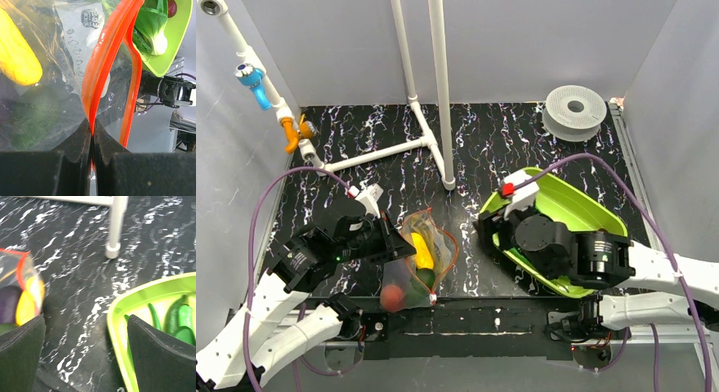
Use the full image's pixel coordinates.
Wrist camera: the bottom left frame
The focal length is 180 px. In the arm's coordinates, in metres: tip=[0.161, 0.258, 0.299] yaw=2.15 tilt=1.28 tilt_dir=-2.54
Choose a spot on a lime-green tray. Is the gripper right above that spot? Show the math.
Lime-green tray: pixel (160, 281)
Where the gripper would land: (95, 352)
Error right in the picture ≈ 0.149 m
Error up in the picture ≈ 0.139 m
Picture right, in the arm's axes = (cos(yaw), sin(yaw)) = (cos(2.15), sin(2.15)) = (-0.547, 0.837)
Picture up, in the arm's axes = (-sin(yaw), cos(yaw)) = (-0.837, -0.547)
Move = error right × picture right + error up × picture up = 0.149 × (-0.547, 0.837) + 0.139 × (-0.837, -0.547) = (-0.198, 0.049) m
New position = tip + move = (0.161, 0.258) + (-0.198, 0.049) = (-0.037, 0.307) m
Distance to move = √((-0.198)² + 0.049²) = 0.204 m
Lined up (within 0.02 m)? 0.204 ≥ 0.02, so no
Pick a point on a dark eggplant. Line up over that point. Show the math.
Dark eggplant: pixel (7, 304)
Where the gripper would land: (95, 352)
Error right in the picture ≈ -0.186 m
Error up in the picture ≈ 0.097 m
Picture right, in the arm's axes = (cos(yaw), sin(yaw)) = (cos(2.15), sin(2.15)) = (-0.547, 0.837)
Picture up, in the arm's axes = (-sin(yaw), cos(yaw)) = (-0.837, -0.547)
Move = error right × picture right + error up × picture up = -0.186 × (-0.547, 0.837) + 0.097 × (-0.837, -0.547) = (0.021, -0.209) m
New position = tip + move = (0.161, 0.258) + (0.021, -0.209) = (0.182, 0.049) m
Distance to move = √(0.021² + (-0.209)²) = 0.210 m
Lined up already (within 0.02 m)? 0.210 ≥ 0.02, so no
